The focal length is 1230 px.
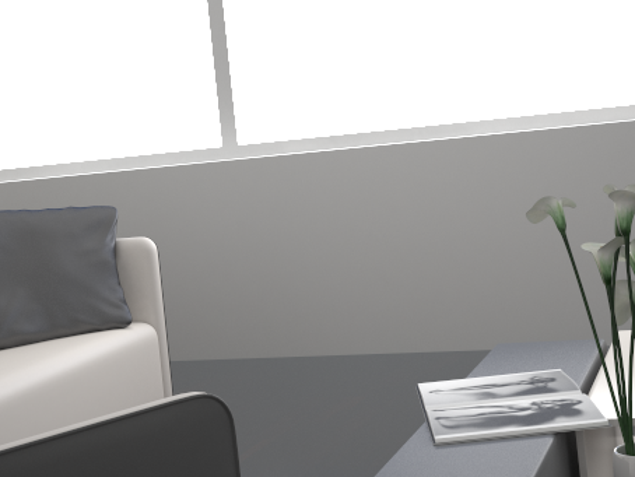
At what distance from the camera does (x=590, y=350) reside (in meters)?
3.26

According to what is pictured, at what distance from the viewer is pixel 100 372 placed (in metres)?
3.82

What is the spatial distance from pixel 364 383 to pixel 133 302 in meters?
0.97

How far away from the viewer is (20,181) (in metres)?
5.78

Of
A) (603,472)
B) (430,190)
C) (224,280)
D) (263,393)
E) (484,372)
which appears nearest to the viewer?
(603,472)

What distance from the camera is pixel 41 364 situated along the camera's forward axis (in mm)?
3581

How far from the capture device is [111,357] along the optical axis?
12.8ft

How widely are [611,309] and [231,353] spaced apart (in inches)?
131

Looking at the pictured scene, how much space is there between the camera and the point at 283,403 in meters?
4.50

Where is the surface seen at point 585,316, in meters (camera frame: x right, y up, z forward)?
(1.06, -0.30, 4.91)

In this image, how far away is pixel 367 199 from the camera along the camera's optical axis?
5.18 m

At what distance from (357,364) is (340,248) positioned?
1.66 ft

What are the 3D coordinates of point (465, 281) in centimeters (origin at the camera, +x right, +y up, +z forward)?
(60, -17, 507)

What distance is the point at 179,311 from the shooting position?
18.2 feet

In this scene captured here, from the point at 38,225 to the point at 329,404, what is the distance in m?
1.18

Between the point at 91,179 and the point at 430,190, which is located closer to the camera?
the point at 430,190

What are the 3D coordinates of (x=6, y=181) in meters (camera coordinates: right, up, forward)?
(-1.53, 0.28, 6.05)

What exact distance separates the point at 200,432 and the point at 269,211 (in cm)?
383

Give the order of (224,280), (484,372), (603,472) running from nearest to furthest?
(603,472) < (484,372) < (224,280)

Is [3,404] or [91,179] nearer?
[3,404]

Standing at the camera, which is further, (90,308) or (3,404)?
(90,308)

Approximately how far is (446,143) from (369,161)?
0.34m

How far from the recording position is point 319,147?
5.45m
